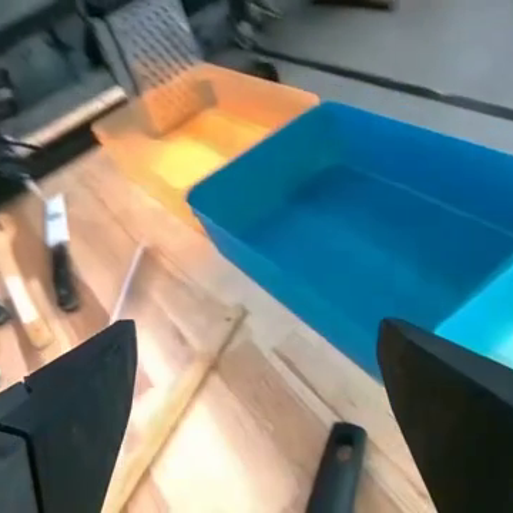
Vertically, in the gripper's view, how far is the black-handled knife near (334, 490) from the jaws' center line in cm? Round it.
down by 16 centimetres

how far is the black-handled knife near (334, 490) in front of gripper along the direction its pointing
Answer in cm. Round it.
approximately 10 centimetres

Which way is the black-handled knife near (334, 490), left or right of the gripper jaws?
right

